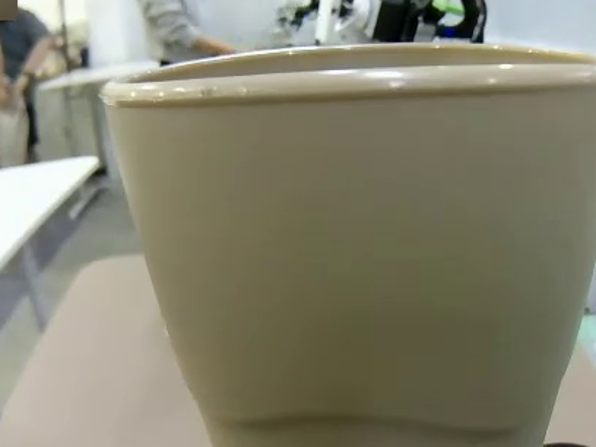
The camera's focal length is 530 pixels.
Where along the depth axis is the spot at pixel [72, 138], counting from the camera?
3.555 meters.
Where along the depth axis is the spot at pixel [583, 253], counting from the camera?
0.069 meters.
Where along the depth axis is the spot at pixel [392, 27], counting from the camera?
0.601 meters.
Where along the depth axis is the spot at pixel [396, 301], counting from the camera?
0.064 meters.
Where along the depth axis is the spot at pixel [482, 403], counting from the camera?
0.072 meters.
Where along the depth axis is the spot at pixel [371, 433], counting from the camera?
0.073 meters.
